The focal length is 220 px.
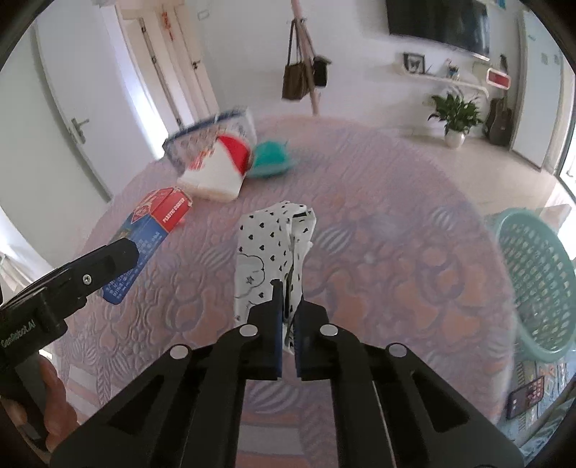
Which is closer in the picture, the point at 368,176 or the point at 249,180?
the point at 368,176

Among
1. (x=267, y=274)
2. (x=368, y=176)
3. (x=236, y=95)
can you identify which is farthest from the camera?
(x=236, y=95)

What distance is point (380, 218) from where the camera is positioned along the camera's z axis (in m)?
0.172

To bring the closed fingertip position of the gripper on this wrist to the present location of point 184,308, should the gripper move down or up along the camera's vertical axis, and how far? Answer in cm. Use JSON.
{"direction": "down", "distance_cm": 2.2}

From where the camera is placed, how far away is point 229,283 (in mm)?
163

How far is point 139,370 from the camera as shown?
0.122 metres

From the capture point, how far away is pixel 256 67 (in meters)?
1.219

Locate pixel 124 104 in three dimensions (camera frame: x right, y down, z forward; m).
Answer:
(-1.334, -1.056, 1.208)

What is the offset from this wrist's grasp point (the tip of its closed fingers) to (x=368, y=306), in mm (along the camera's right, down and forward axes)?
(50, 10, 1)

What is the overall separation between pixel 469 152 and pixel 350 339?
6.948 feet

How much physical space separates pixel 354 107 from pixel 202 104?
7.504 ft

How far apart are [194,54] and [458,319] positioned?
3462 millimetres

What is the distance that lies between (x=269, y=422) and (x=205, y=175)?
22.6 centimetres

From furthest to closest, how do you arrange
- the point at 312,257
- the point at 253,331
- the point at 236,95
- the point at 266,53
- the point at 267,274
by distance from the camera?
the point at 236,95, the point at 266,53, the point at 312,257, the point at 267,274, the point at 253,331

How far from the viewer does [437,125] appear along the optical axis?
1456mm

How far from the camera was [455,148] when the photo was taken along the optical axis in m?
1.375

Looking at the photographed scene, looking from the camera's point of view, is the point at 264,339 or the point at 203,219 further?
the point at 203,219

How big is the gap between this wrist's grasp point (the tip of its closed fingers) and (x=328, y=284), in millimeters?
32

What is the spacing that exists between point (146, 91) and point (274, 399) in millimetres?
2535

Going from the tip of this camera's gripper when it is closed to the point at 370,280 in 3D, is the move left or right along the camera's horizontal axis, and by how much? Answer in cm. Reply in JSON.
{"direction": "right", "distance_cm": 5.5}

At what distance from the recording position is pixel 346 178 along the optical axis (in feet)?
0.689

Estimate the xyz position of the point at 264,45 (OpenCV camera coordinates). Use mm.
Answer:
(-154, -1271, 1091)

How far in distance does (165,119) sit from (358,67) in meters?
2.522

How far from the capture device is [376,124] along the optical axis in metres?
1.544

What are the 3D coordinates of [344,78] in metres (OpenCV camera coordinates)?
(0.412, -1.124, 1.276)

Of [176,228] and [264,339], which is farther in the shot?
[176,228]

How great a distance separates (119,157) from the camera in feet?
3.991
